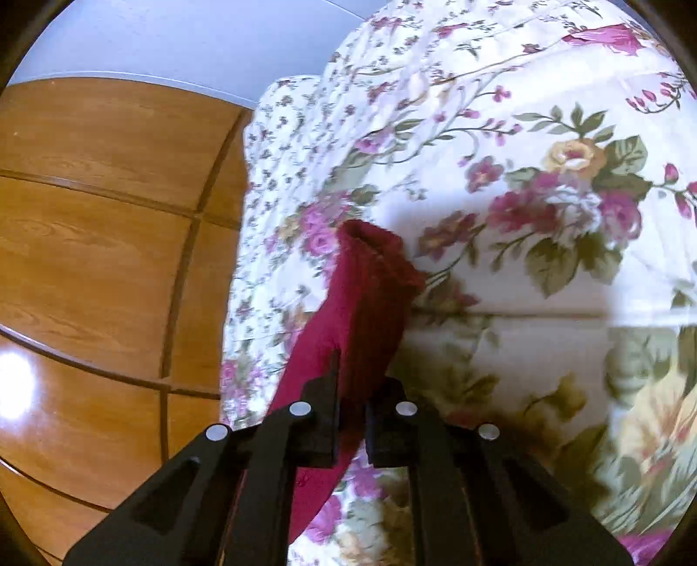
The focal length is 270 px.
farther of point [260, 340] and point [528, 194] ... point [260, 340]
point [286, 295] to point [570, 200] straight line ... 27 cm
Distance (point [309, 174], point [528, 194]) ... 29 cm
closer to camera (the bedspread near [544, 218] vs point [309, 174]) ... the bedspread near [544, 218]
point [286, 295] depth (from camera) ... 29 cm
